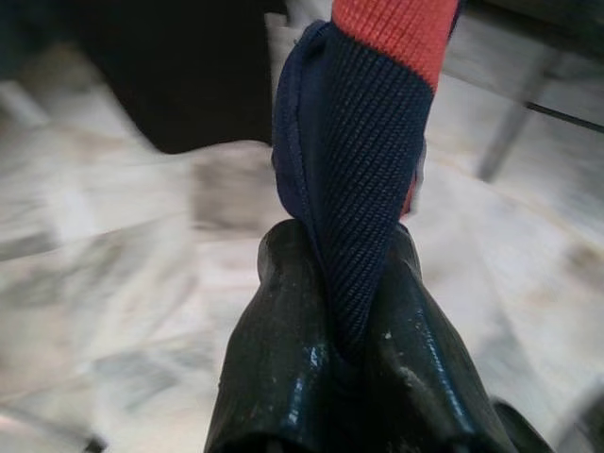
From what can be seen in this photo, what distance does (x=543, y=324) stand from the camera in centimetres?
76.1

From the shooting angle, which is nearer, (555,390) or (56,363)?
(555,390)

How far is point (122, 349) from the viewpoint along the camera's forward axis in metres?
0.816

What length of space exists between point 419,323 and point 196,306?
2.741 feet

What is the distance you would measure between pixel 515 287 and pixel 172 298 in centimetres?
75.2

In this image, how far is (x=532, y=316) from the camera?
2.526 ft

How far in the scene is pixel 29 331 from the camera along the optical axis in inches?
33.47

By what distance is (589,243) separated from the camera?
2.710 ft

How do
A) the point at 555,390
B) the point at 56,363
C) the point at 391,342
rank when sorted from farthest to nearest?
1. the point at 56,363
2. the point at 555,390
3. the point at 391,342

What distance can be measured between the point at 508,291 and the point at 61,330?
986 millimetres

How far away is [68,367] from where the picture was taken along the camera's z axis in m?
0.813

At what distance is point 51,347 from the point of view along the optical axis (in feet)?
2.730

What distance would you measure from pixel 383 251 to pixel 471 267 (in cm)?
85.2

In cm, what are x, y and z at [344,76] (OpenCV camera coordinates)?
(0.7, -2.3, 5.8)

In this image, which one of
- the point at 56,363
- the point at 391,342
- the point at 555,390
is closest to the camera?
the point at 391,342

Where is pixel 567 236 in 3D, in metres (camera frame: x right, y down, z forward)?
(0.600, 0.015, 0.836)

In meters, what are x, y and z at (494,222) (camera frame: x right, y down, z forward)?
(0.451, -0.017, 0.868)

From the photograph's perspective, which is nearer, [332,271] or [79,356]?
[332,271]

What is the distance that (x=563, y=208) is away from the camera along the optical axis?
0.866m

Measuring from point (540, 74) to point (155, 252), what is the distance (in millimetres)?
1024

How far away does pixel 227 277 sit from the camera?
858 mm

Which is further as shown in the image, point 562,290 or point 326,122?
point 562,290
